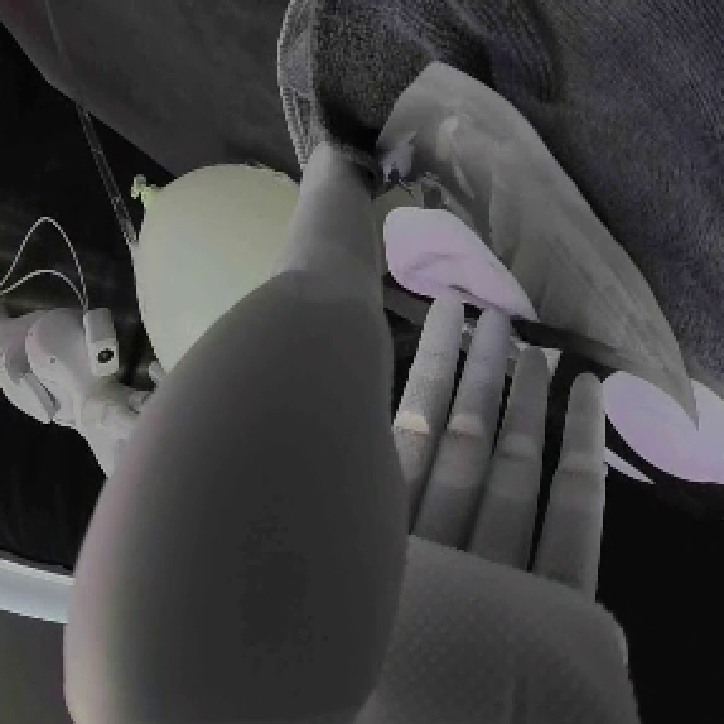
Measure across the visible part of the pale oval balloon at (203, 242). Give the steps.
Physical size ≈ 12.0 cm
Edge pixels: (138, 304), (276, 175)
Size in the image = sqrt((276 - 138)^2 + (304 - 175)^2) = 189 px
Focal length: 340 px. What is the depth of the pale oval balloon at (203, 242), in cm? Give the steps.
Depth = focal length * physical size / size in the image = 340 * 12.0 / 189 = 21.6 cm
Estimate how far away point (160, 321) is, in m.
0.218
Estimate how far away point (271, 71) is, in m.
0.135
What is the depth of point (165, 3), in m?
0.116
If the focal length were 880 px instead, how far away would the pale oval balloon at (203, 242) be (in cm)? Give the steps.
Depth = focal length * physical size / size in the image = 880 * 12.0 / 189 = 55.9 cm
